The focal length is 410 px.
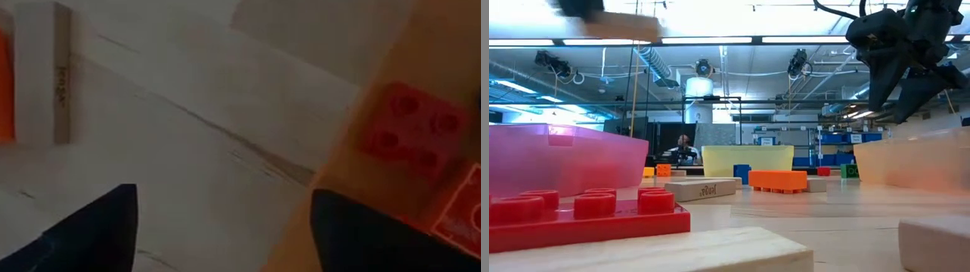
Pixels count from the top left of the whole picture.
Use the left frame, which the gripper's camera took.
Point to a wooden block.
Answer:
[43, 72]

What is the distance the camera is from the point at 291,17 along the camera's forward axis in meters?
0.199

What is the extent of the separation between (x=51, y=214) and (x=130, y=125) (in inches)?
2.77

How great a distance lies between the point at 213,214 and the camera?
0.682 feet

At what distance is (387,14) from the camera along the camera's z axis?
19.3 cm

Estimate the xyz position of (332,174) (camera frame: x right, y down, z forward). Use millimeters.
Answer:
(42, 18, 199)

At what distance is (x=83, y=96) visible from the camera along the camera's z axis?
0.707 ft

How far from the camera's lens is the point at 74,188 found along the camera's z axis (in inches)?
8.60

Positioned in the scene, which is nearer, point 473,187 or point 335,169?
point 473,187

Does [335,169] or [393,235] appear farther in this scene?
[335,169]

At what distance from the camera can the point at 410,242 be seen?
7.7 cm

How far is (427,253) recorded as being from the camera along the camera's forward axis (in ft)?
0.239

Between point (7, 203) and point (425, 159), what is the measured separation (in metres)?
0.219

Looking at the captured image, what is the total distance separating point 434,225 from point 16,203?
8.37 inches

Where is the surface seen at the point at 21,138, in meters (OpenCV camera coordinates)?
(-0.119, 0.001, 0.207)

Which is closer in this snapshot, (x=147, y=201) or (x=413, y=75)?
(x=413, y=75)

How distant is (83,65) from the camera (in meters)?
0.215

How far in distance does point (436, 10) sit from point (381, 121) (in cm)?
6.0
